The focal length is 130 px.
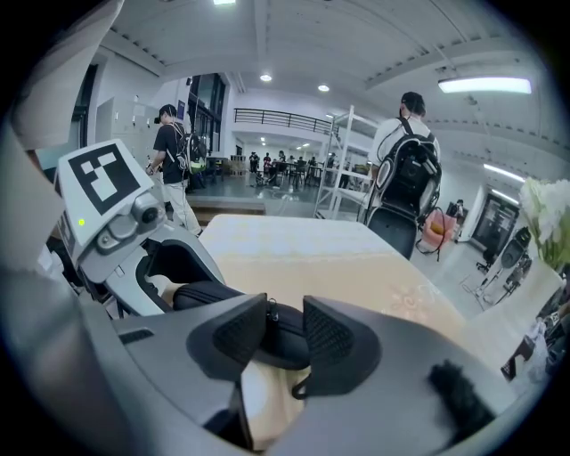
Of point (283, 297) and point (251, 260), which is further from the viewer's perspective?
point (251, 260)

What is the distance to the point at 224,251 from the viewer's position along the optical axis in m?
0.287

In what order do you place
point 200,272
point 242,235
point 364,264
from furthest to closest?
point 242,235
point 364,264
point 200,272

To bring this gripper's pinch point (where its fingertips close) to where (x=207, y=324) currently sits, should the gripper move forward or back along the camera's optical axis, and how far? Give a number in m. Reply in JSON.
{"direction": "back", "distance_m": 0.056}

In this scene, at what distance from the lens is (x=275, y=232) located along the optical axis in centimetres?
40.1

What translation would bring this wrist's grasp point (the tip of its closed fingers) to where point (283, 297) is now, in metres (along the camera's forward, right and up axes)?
(0.097, 0.000, -0.060)

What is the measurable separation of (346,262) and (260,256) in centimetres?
20.3

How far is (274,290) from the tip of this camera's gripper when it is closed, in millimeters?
121

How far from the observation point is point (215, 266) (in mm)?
151

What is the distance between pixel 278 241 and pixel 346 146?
6.462ft

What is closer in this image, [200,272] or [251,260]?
[200,272]

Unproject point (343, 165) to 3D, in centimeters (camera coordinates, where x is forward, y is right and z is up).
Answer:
(183.3, 84.2, 95.8)

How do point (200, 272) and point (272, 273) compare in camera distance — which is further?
point (272, 273)

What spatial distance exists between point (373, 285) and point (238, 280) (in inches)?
10.66

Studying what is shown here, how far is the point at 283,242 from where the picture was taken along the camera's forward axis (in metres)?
0.351

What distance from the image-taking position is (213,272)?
0.142 meters

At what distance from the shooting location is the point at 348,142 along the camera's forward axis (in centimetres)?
162.9

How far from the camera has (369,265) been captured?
0.299m

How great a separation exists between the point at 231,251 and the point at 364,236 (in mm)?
434

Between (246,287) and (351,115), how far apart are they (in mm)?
2289

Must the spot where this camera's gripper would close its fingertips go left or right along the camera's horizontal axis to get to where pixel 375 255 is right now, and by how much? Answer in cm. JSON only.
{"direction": "right", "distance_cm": 26.1}

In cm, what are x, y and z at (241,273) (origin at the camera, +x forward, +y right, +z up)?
(23.8, -8.6, -8.6)

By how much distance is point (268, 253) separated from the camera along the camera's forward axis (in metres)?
0.304

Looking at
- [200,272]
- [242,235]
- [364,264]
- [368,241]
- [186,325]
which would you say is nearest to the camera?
[186,325]

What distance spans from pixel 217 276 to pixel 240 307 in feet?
0.270

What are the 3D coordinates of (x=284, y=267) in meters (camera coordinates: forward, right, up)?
(0.268, -0.006, -0.081)

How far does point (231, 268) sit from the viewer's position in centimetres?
24.5
